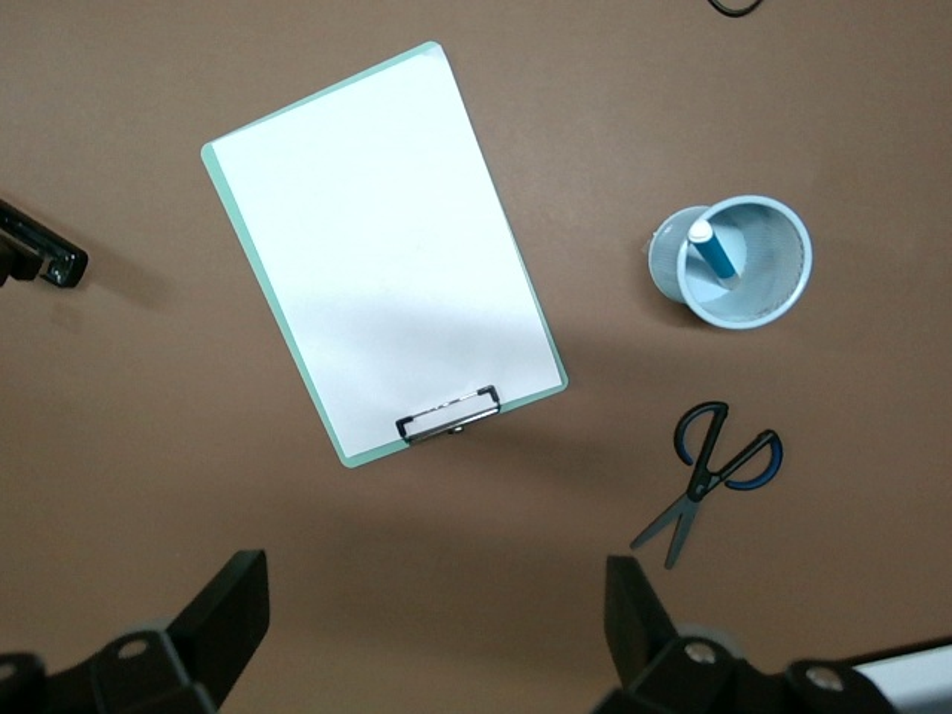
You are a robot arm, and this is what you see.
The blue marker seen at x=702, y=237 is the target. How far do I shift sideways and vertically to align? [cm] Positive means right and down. [+15.6, -11.4]
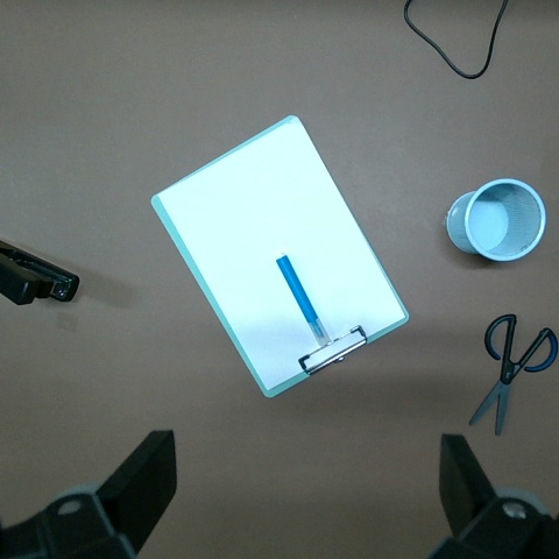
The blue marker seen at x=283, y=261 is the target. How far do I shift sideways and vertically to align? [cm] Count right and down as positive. [-6.0, -3.7]
